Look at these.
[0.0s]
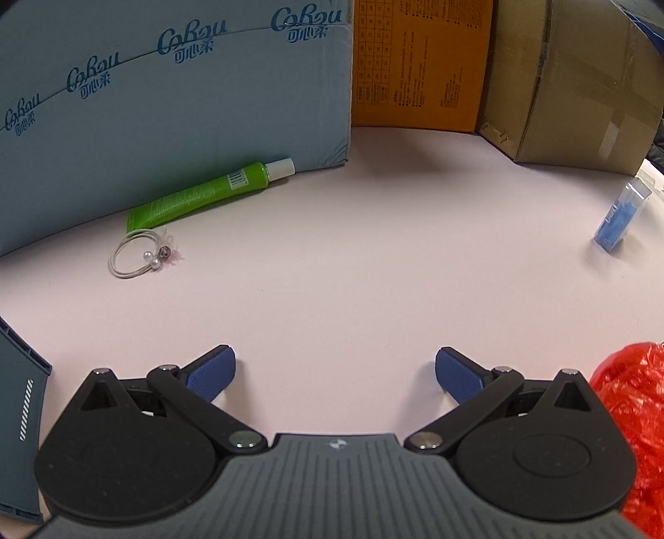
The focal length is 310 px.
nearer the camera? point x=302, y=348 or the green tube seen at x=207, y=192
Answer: point x=302, y=348
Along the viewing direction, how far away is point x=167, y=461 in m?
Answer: 0.044 metres
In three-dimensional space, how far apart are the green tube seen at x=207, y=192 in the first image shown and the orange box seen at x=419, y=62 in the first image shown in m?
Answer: 0.280 metres
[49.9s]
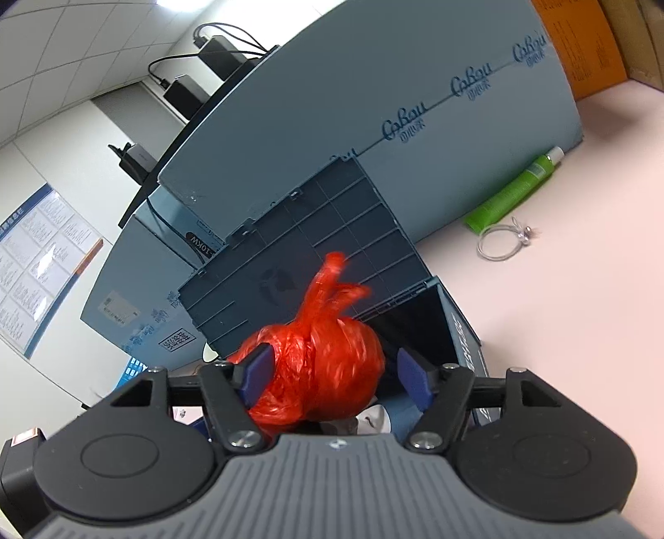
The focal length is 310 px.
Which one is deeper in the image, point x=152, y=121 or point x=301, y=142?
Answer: point x=152, y=121
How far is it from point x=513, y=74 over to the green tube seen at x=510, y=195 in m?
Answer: 0.134 metres
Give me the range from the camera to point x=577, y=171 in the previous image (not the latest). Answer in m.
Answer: 0.323 metres
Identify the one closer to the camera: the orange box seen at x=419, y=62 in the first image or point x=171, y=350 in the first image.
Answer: point x=171, y=350 in the first image
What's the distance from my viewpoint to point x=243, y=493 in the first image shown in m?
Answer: 0.041 metres
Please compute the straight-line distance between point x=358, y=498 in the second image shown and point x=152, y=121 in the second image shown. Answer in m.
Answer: 3.983 metres
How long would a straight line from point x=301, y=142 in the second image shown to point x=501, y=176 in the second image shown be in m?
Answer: 0.224 metres
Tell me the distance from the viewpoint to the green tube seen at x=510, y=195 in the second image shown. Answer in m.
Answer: 0.290 metres
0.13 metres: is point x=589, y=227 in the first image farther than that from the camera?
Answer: yes
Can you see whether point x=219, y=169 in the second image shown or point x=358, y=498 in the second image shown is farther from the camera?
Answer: point x=219, y=169 in the second image shown
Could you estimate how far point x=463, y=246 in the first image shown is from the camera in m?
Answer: 0.204 metres
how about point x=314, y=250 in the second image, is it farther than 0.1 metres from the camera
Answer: yes
